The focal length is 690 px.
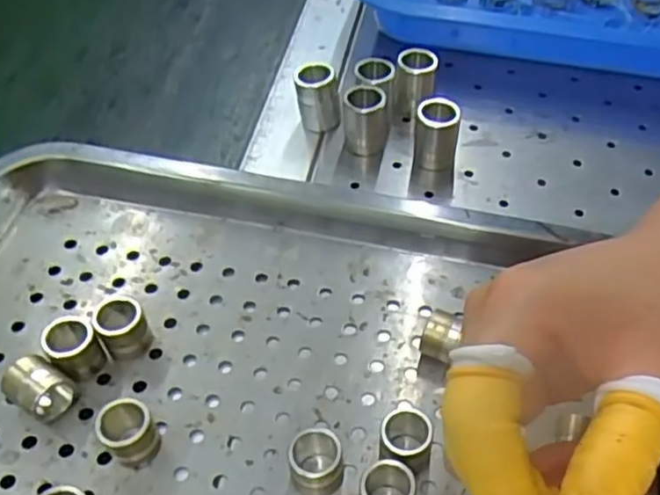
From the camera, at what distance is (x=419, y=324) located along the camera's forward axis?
30.8cm

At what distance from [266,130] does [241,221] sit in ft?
0.271

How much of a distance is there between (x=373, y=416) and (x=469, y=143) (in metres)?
0.186

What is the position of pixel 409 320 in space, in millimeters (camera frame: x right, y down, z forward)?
(36, 33, 311)

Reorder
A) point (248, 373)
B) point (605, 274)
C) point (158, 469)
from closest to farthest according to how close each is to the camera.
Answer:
point (605, 274), point (158, 469), point (248, 373)

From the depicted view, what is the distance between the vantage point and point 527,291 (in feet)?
0.615

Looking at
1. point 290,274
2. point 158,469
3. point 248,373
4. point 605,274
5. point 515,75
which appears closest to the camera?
point 605,274

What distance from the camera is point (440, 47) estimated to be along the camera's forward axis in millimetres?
464

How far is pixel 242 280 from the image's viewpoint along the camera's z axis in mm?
332

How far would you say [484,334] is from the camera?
18.4cm

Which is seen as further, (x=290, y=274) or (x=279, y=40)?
(x=279, y=40)

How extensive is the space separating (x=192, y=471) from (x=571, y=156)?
10.38 inches

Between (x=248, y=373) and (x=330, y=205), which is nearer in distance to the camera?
(x=248, y=373)

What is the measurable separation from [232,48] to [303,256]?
20.2 centimetres

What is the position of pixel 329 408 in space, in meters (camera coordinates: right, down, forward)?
(0.000, 0.067, 0.284)

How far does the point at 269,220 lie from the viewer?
0.350 meters

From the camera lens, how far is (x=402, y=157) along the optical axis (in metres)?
0.388

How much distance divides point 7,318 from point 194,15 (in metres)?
0.278

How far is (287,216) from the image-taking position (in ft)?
1.139

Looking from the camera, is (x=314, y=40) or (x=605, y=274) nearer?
(x=605, y=274)

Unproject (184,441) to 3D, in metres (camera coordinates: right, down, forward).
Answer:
(-0.058, 0.078, 0.278)

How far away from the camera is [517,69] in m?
0.451

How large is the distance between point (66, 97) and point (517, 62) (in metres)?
0.285
